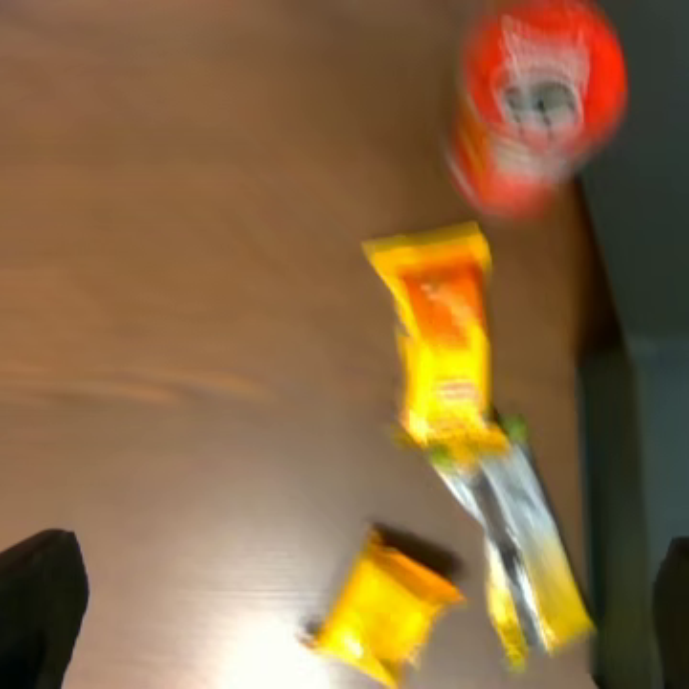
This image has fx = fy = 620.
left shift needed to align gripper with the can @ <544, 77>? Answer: no
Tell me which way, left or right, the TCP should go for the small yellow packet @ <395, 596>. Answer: right
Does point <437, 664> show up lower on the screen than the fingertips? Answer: yes
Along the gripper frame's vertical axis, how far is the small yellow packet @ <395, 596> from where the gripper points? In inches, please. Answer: down 8 in
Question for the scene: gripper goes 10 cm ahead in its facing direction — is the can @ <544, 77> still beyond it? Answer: yes
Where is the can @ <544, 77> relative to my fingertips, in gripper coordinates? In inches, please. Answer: right 3 in, up 2 in, forward 9 in
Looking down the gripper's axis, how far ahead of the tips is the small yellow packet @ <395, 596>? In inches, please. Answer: ~7 in
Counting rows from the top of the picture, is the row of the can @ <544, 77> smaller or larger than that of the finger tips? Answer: smaller
